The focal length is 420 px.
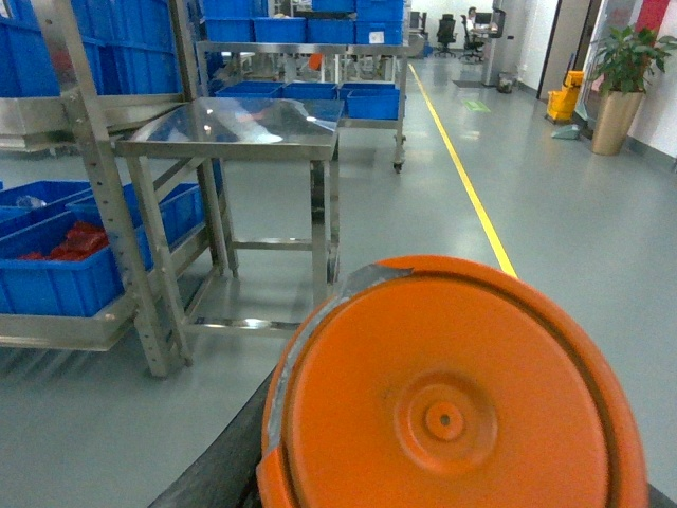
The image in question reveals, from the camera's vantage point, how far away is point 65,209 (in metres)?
1.64

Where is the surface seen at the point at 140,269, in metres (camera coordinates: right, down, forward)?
(-0.580, 0.015, 1.192)

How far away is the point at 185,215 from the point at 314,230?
2.794ft

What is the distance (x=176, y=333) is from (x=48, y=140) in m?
0.69

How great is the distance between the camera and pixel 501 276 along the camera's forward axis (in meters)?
0.07

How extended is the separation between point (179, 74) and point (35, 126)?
80.3 centimetres

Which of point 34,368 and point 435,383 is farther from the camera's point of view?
point 34,368

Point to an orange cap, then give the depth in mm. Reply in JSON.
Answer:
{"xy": [444, 412], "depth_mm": 77}

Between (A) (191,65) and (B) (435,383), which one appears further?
(A) (191,65)

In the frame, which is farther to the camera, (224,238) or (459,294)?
(224,238)

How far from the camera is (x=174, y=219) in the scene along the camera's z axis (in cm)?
166.3

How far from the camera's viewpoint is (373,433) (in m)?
0.08

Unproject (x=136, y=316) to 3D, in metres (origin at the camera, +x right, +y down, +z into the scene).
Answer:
(-0.619, 0.157, 1.253)

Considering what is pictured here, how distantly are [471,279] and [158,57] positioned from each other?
5.395ft

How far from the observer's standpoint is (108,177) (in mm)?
1030

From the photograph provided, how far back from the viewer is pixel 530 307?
0.07 metres

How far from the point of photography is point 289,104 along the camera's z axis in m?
1.49

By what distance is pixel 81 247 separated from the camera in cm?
135.2
